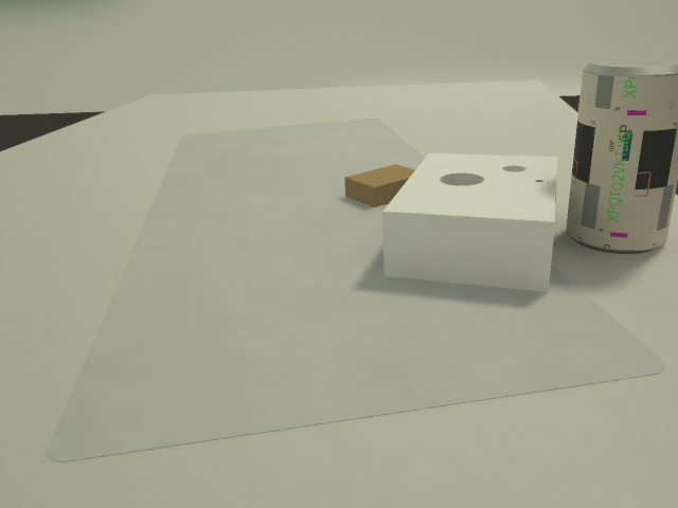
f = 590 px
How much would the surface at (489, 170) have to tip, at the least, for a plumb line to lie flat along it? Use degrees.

approximately 90 deg

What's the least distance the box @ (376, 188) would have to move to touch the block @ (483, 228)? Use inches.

approximately 1.0 inches

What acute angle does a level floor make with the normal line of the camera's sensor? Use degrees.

approximately 24 deg

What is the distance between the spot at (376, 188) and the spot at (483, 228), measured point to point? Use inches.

approximately 6.7 inches

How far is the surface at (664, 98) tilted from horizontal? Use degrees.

approximately 90 deg

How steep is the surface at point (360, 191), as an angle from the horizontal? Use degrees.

approximately 90 deg

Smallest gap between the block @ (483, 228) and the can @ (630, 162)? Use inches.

approximately 0.4 inches

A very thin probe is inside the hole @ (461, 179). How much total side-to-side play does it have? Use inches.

approximately 1.2 inches

